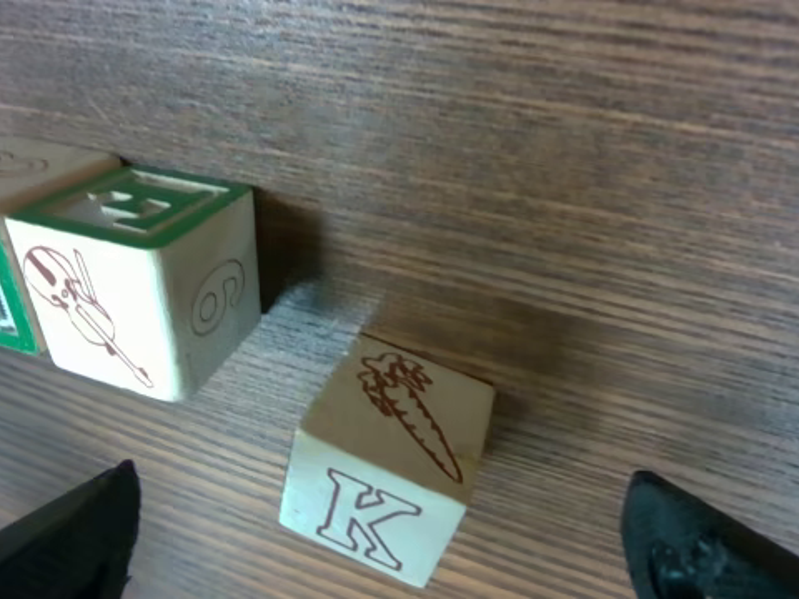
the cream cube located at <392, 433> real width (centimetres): 2.9
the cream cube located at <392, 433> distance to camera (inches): 3.6
